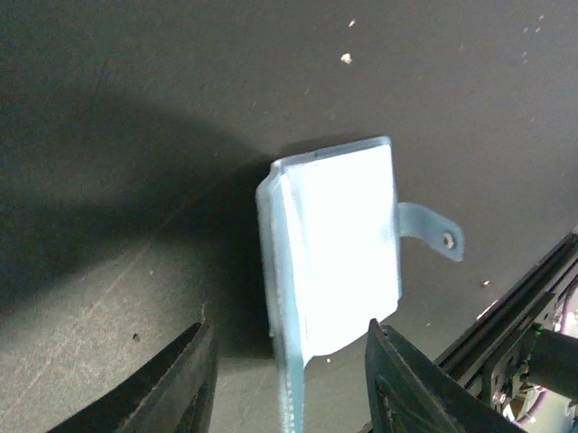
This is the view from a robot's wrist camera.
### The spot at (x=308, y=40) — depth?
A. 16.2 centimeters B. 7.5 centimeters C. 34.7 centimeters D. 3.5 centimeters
A. 16.2 centimeters

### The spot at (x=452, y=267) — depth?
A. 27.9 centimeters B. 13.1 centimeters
A. 27.9 centimeters

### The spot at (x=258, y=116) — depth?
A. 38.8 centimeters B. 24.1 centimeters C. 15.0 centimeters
C. 15.0 centimeters

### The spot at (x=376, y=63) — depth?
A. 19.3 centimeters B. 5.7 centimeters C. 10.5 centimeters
A. 19.3 centimeters

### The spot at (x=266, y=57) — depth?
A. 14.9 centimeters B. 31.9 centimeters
A. 14.9 centimeters

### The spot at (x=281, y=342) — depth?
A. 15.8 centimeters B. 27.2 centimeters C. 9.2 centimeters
A. 15.8 centimeters

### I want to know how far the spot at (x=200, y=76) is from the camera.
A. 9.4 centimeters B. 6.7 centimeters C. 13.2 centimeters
C. 13.2 centimeters

